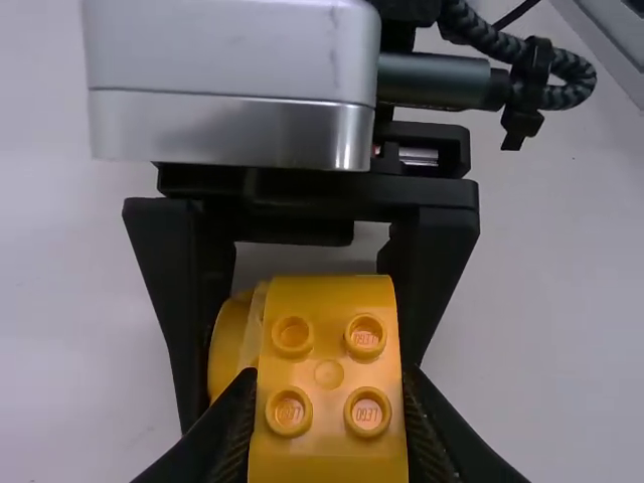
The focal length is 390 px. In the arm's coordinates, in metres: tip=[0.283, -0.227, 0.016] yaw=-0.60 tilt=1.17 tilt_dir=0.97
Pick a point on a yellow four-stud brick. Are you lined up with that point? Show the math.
Yellow four-stud brick: at (329, 373)
Where the gripper would land, going straight down: (332, 387)
Error right in the picture: about -0.001 m
Error up in the picture: about -0.001 m
Picture right, in the arm's axes = (cos(yaw), sin(yaw)) = (cos(-0.60), sin(-0.60)) = (0.825, -0.565)
Picture up, in the arm's axes = (-sin(yaw), cos(yaw)) = (0.565, 0.825)
Move = error right * picture right + error up * picture up = -0.001 * (0.825, -0.565) + (-0.001) * (0.565, 0.825) = (-0.001, 0.000) m
Goal = tip + move = (0.283, -0.227) + (-0.001, 0.000) = (0.282, -0.227) m
Distance to move = sqrt((-0.001)^2 + 0.000^2) = 0.001 m
Lined up (within 0.02 m)? 0.001 < 0.02, so yes
